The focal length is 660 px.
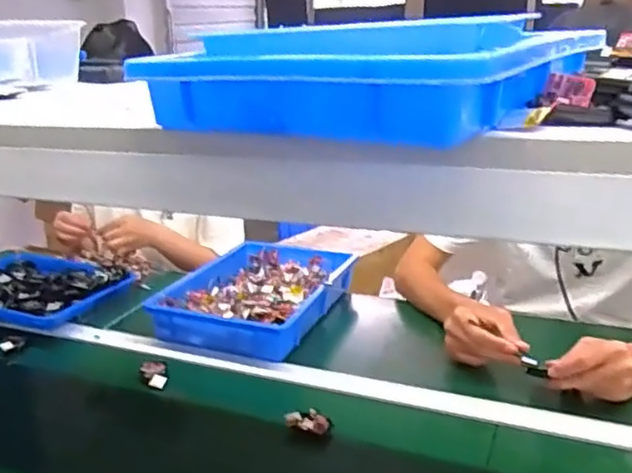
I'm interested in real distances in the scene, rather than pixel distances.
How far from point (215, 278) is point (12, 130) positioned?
2.370ft

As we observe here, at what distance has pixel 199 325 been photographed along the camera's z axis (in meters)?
0.976

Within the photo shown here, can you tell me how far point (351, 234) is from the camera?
103.29 inches

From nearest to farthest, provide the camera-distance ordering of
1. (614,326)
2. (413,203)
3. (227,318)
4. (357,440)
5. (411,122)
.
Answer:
1. (411,122)
2. (413,203)
3. (357,440)
4. (227,318)
5. (614,326)

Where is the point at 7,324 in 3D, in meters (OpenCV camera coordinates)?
(-0.492, 0.140, 0.997)

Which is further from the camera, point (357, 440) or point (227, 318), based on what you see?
point (227, 318)

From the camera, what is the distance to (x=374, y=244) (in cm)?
262.7

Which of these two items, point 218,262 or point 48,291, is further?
point 218,262

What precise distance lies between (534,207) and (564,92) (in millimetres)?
64

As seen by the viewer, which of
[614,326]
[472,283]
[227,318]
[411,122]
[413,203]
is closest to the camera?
[411,122]

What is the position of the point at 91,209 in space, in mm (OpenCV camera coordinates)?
(-486, -58, 1363)

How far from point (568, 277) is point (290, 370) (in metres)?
0.480

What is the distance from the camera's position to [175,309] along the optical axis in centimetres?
98.4

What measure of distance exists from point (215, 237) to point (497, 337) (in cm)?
66.5

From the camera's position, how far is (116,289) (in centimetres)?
111.9

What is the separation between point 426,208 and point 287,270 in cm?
86.0

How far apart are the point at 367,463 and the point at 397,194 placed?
510mm

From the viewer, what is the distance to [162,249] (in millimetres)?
1309

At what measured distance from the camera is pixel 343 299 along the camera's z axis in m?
1.164

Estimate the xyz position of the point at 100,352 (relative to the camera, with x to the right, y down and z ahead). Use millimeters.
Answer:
(-338, 180, 991)

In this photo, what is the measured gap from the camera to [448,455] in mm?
800

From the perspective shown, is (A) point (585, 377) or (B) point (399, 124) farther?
(A) point (585, 377)

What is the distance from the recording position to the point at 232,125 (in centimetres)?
37.0
